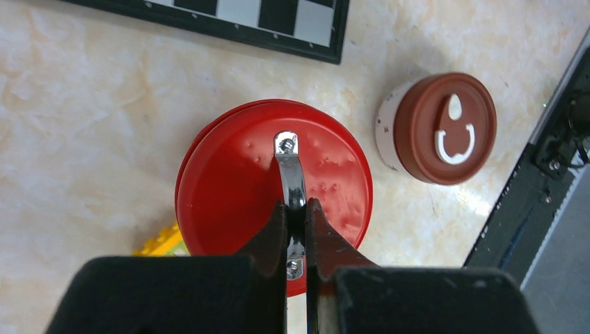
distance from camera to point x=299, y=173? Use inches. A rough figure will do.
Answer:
5 inches
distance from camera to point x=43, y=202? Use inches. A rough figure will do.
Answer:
10 inches
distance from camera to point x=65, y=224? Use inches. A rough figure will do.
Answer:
10 inches
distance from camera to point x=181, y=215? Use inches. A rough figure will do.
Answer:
6 inches
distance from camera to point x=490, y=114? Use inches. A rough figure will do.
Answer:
12 inches
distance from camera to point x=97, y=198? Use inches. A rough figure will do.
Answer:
10 inches
